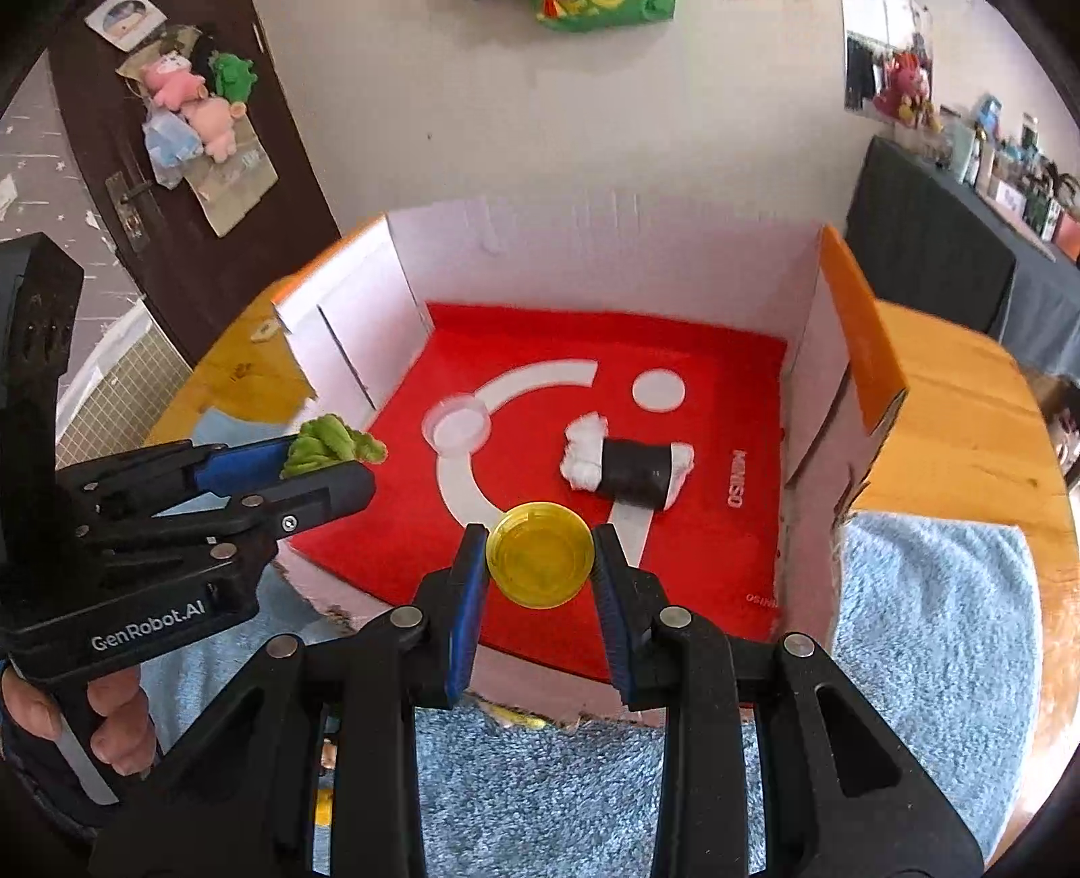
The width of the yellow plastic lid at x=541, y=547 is 3.1 cm.
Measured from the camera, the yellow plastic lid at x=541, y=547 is 11.9 cm away.
